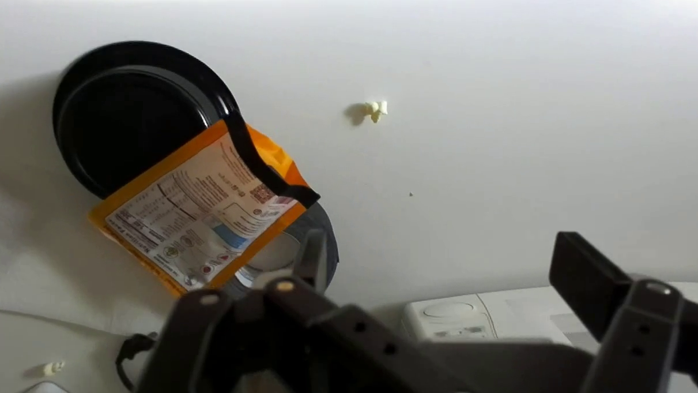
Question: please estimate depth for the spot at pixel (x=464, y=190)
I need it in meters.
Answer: 0.518

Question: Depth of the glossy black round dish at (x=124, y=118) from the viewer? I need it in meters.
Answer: 0.385

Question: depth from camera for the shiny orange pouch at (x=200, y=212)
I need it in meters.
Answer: 0.396

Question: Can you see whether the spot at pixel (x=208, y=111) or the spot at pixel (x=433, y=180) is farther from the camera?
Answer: spot at pixel (x=433, y=180)

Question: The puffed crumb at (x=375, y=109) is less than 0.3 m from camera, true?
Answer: No

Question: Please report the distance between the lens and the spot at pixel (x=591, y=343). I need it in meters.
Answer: 0.505

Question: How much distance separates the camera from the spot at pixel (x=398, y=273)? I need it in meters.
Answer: 0.550

